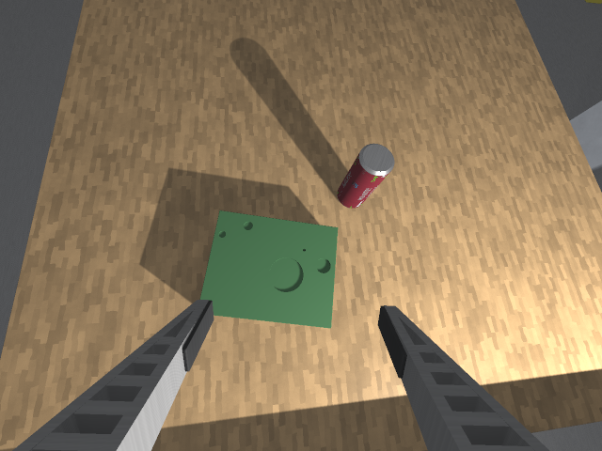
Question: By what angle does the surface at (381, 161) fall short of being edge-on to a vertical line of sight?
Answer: 90 deg

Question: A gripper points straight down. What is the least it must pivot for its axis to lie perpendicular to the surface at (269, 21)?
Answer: 0 deg

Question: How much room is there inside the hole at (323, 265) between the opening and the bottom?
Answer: 0.4 cm

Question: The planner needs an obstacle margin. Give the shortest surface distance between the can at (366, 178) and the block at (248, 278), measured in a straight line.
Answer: 6.5 cm

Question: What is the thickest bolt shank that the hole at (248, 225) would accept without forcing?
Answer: 1.4 cm

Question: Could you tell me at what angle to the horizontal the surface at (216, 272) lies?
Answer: 0 deg

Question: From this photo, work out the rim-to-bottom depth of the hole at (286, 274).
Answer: 0.3 cm

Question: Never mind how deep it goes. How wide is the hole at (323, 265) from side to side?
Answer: 2.3 cm

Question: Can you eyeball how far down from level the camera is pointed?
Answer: 71 deg

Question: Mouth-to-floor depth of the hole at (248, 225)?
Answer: 0.4 cm

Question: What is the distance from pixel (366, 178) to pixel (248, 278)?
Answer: 22.4 cm

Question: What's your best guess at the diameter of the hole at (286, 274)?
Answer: 5.0 cm

